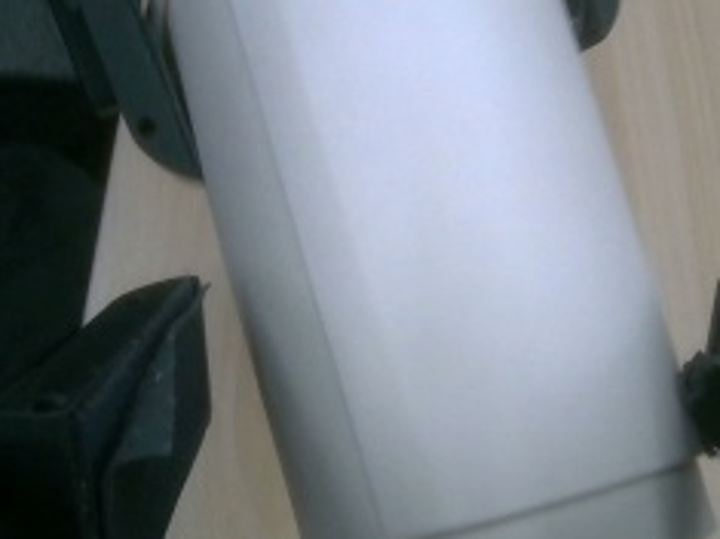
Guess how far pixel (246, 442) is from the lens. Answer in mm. Roughly 204mm
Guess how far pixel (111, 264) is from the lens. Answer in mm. Roughly 219mm
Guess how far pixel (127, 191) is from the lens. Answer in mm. Roughly 228mm
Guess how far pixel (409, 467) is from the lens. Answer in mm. Roughly 77mm
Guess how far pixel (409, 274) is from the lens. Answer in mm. Roughly 80mm
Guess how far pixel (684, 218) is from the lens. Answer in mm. Roughly 244mm
